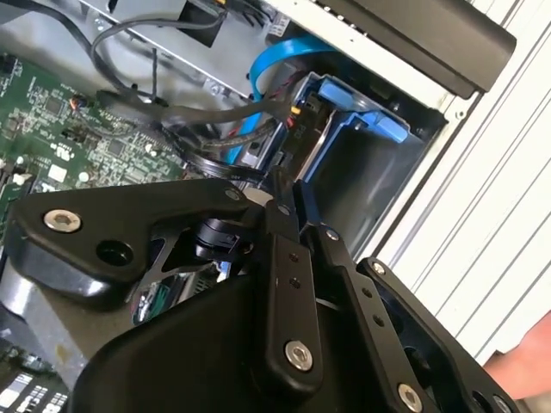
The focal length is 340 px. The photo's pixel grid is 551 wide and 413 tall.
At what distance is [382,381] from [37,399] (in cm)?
40.8

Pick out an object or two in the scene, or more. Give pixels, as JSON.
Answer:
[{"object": "blue flat cable", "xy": [256, 74]}]

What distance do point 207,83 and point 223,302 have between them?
0.869ft

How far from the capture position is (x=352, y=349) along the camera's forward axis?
0.262 feet

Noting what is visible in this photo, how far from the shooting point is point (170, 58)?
0.298m

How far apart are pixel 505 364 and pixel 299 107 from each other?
0.562 m

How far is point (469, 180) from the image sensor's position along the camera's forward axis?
0.337 metres

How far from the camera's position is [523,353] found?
50.6 cm

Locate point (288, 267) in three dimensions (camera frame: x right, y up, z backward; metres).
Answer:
(0.004, -0.016, -0.090)

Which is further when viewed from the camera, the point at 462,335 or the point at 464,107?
the point at 462,335

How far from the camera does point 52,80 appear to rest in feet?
0.953

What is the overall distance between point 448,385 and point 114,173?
0.996ft

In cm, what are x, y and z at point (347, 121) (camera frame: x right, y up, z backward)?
(4.3, 4.8, -19.8)

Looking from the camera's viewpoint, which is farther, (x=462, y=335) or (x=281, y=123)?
(x=462, y=335)

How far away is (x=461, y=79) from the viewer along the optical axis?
154 mm

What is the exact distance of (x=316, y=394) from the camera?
66 mm

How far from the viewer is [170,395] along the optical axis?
0.182ft

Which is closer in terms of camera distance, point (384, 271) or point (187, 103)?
point (384, 271)
